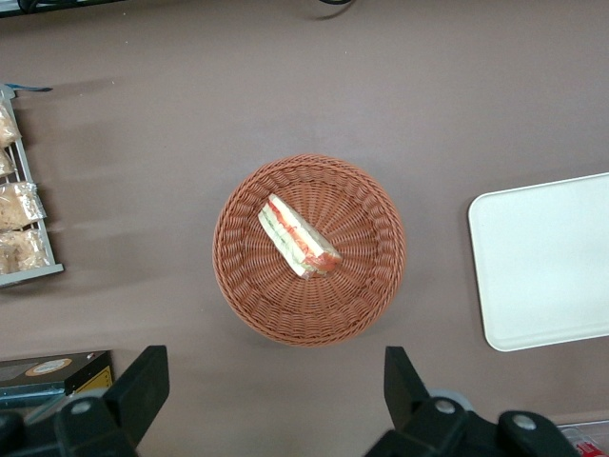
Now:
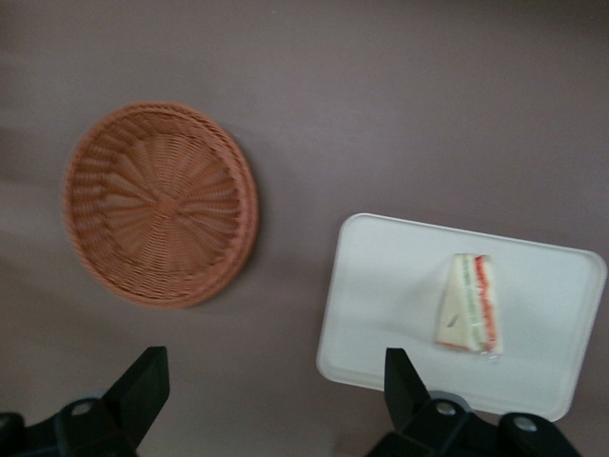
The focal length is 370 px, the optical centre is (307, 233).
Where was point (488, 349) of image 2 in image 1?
out of view
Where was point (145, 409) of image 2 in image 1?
on the gripper
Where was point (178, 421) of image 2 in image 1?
[373, 446]
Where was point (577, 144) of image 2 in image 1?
out of view
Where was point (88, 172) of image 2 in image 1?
[228, 243]
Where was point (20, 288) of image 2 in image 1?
[185, 375]
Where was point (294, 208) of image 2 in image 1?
[419, 212]
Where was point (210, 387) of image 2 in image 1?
hidden
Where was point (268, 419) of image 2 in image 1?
hidden
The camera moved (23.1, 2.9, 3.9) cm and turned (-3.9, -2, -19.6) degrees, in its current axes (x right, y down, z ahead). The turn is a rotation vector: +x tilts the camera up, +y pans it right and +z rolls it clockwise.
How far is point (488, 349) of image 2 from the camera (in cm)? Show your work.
Match in image 1: out of view, so can't triangulate
Estimated depth: about 46.2 cm
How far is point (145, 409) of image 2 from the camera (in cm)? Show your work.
Match in image 1: it moves with the camera, so can't triangulate
Estimated depth: about 12.7 cm
